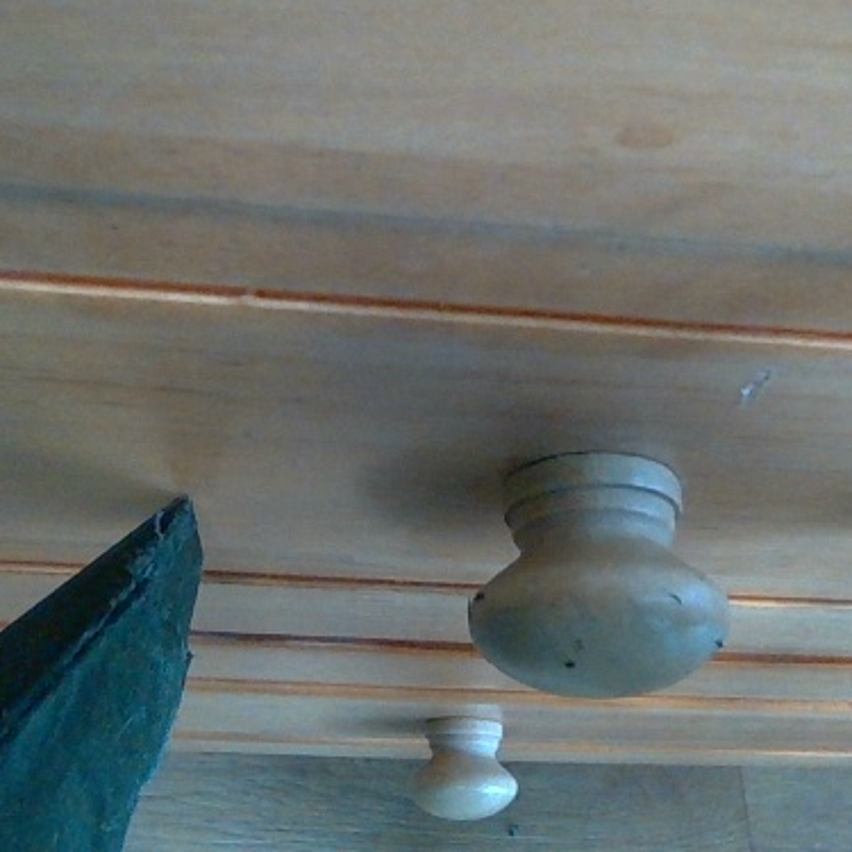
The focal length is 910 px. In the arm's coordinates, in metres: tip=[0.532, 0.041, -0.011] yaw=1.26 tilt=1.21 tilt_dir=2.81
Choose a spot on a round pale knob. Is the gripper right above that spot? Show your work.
Round pale knob: at (464, 784)
Going straight down, the gripper lands at: (553, 521)
Offset right in the image ≈ -0.001 m
Offset up in the image ≈ 0.005 m (as if seen from straight overhead; perspective puts the point's pixel below the landing spot)
Image right, in the arm's axes = (cos(yaw), sin(yaw)) = (cos(1.26), sin(1.26)) = (0.306, 0.952)
Image up, in the arm's axes = (-sin(yaw), cos(yaw)) = (-0.952, 0.306)
Move = offset right × image right + offset up × image up = -0.001 × (0.306, 0.952) + 0.005 × (-0.952, 0.306) = (-0.005, 0.001) m
Target = tip + move = (0.532, 0.041) + (-0.005, 0.001) = (0.527, 0.042) m
Length of the move = √((-0.005)² + 0.001²) = 0.005 m
Lined up (within 0.02 m)? 0.005 < 0.02, so yes
